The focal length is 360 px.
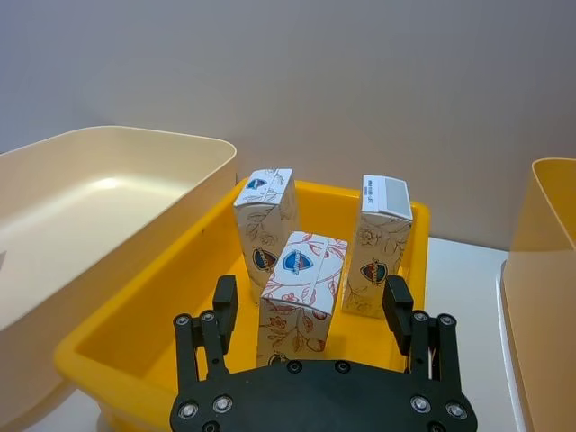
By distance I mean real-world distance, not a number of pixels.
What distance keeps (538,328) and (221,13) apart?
0.389 m

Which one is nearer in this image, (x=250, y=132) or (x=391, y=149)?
(x=391, y=149)

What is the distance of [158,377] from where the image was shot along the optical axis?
24.4 centimetres

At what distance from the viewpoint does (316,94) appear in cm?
36.9

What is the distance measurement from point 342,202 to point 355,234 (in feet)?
0.249

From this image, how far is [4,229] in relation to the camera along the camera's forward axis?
1.309 feet

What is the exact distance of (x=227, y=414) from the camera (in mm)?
107

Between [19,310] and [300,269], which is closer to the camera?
[300,269]

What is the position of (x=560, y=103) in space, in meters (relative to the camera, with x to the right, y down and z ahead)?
(0.233, -0.097, 0.301)

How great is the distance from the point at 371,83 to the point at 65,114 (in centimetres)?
43.8

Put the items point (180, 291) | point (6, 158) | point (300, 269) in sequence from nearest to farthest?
1. point (300, 269)
2. point (180, 291)
3. point (6, 158)

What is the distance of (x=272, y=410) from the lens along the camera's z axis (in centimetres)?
10.7

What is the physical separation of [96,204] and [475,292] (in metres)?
0.450

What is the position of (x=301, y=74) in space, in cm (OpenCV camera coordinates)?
(1.3, -14.7, 36.5)

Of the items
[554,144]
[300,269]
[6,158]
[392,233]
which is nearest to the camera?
[300,269]

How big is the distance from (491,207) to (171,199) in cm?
38.0

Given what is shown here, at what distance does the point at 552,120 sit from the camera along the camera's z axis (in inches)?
12.15

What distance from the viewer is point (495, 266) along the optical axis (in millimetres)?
357

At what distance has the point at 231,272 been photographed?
339mm

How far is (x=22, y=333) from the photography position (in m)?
0.193

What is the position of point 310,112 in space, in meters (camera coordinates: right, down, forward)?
(0.022, -0.112, 0.382)

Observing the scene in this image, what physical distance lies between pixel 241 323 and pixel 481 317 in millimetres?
203

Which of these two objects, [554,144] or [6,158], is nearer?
[554,144]
